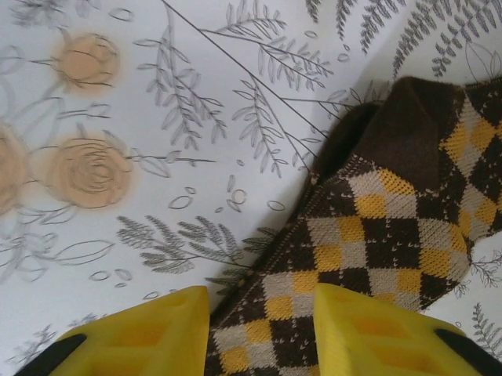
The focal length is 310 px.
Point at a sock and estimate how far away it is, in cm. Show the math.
Location: (387, 227)
Edges: (306, 190), (440, 296)
Span in pixels = sqrt((440 - 306)**2 + (296 - 190)**2) = 171 px
Actual span ~ 7.6 cm
Distance from the camera = focal length * actual span / span in pixels = 310 * 7.6 / 171 = 13.8 cm
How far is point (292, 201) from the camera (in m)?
0.132
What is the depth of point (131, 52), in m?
0.110
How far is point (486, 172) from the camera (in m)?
0.140
